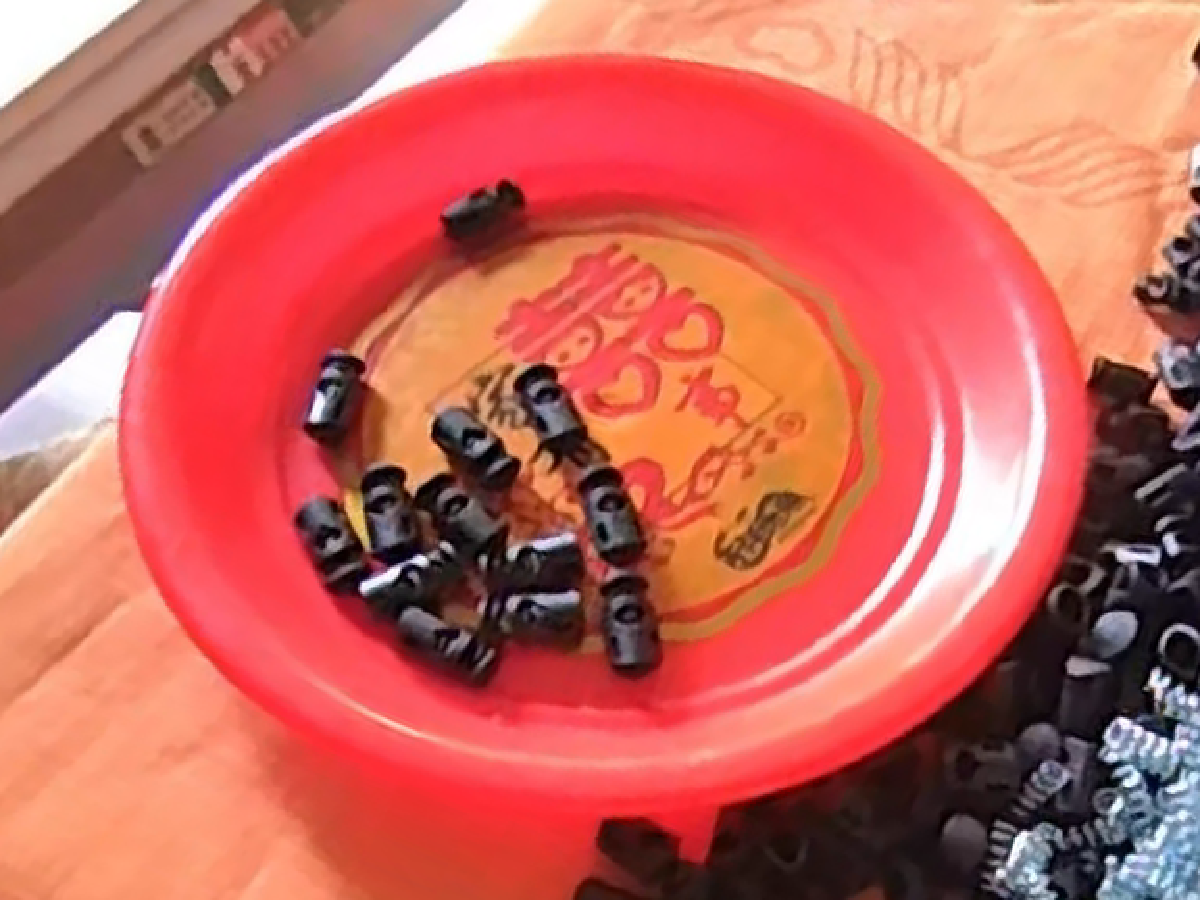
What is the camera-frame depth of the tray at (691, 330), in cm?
41.4
